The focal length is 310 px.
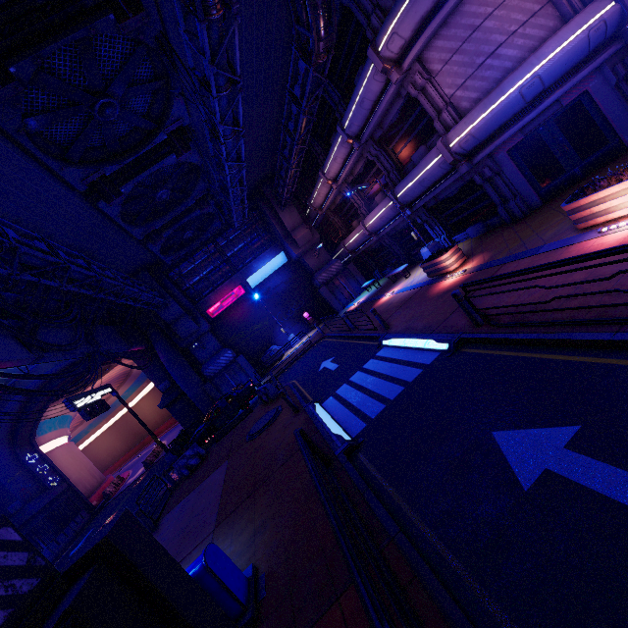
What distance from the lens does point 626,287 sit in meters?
5.34

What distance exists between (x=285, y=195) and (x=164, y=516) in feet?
68.9

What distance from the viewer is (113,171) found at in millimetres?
11820

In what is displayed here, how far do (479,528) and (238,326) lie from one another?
28.1 metres

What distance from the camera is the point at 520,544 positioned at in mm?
3428

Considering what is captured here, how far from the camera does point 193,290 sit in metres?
28.8

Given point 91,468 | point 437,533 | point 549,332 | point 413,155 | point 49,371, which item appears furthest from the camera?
point 91,468

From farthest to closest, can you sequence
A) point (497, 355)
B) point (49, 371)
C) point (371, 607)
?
1. point (49, 371)
2. point (497, 355)
3. point (371, 607)

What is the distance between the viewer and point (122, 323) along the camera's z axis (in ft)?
82.0

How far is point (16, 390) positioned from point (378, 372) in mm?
12778

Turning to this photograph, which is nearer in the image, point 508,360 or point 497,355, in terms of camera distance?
point 508,360

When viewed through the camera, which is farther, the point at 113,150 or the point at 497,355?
the point at 113,150

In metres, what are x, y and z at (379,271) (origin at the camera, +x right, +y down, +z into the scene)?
(5.74, -3.76, 27.64)

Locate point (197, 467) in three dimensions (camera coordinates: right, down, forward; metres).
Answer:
(-5.92, 7.81, 15.98)

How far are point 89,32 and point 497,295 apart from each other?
40.0ft

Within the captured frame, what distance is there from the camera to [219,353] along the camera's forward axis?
1057 inches

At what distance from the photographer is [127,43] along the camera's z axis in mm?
8969

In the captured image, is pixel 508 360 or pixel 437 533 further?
pixel 508 360

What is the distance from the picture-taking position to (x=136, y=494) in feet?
76.0

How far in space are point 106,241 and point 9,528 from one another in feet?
57.9

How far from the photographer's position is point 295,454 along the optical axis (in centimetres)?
897

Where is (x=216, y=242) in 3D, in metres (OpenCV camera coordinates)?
(-8.51, -6.20, 27.36)

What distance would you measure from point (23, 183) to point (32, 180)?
13.0 inches
